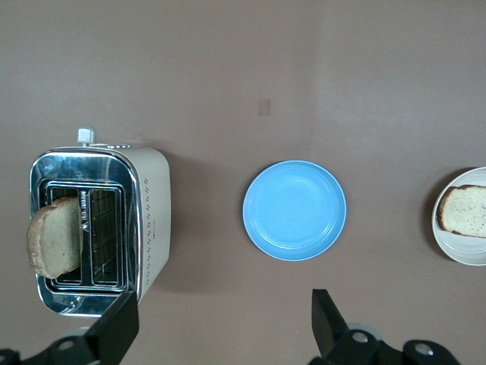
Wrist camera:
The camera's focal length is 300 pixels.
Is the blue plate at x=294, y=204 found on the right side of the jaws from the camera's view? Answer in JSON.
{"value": true}
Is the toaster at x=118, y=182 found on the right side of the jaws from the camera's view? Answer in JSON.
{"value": false}
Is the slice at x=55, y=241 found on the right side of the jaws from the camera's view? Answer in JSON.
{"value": false}
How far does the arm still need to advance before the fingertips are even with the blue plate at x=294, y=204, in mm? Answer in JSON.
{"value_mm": 418}
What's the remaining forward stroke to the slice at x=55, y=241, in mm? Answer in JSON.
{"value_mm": 220}
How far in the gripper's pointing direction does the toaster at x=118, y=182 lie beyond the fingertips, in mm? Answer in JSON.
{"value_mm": 236}
